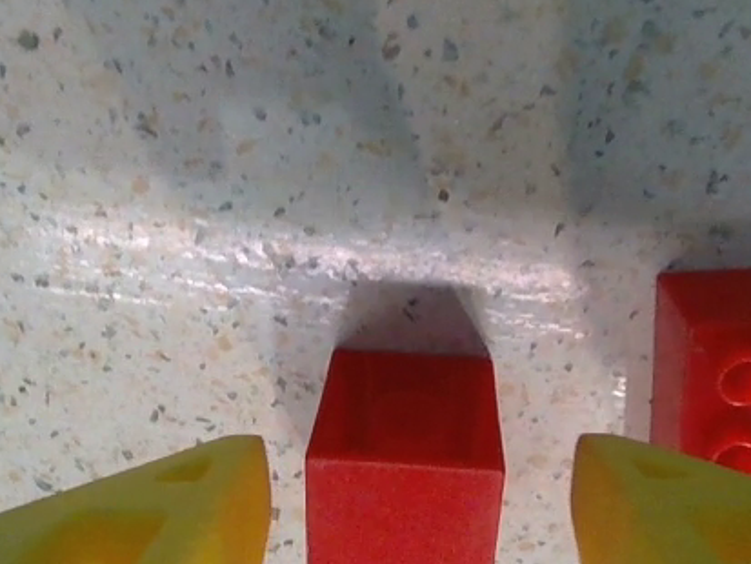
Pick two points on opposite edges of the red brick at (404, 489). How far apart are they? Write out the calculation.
Real size ≈ 3.2 cm
Edges: (306, 489), (502, 489)
Size in the image = 502 - 306 = 196 px
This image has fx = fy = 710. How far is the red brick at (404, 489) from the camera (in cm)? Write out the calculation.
Depth = focal length × real size / size in the image = 710 × 3.2 / 196 = 11.6 cm
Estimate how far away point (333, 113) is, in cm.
12.4
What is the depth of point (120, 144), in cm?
12.7
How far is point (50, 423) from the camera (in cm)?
14.9
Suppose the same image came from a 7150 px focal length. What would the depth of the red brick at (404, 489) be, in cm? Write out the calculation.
Depth = focal length × real size / size in the image = 7150 × 3.2 / 196 = 116.7 cm
